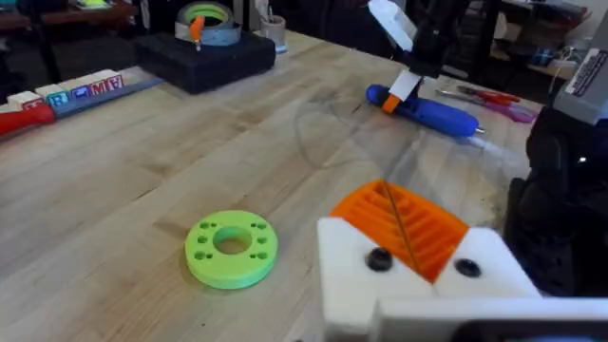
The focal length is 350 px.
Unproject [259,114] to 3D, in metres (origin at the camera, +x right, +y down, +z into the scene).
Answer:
(-0.071, -0.103, 0.591)

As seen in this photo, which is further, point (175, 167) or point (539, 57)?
point (539, 57)

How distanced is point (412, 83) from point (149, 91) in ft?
1.497

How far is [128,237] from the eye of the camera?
13.84 inches

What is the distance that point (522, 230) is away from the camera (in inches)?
16.00

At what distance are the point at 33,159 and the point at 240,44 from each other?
41.1cm

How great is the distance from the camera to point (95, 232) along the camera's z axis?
352 mm

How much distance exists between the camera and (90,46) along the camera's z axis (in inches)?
109.83

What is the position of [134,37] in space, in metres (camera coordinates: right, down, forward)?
(-1.459, -1.198, 3.023)

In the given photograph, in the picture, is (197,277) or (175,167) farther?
(175,167)

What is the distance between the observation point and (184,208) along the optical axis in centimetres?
39.3

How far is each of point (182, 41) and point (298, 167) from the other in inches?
14.34

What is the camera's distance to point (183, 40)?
652 mm

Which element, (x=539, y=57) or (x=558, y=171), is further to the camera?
(x=539, y=57)

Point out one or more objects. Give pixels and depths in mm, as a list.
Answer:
- lime-green disc (231, 249): 350 mm
- screwdriver (429, 108): 624 mm

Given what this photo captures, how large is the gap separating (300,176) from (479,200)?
9.66 inches

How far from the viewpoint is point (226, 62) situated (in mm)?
638

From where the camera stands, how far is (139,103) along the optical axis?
574 millimetres
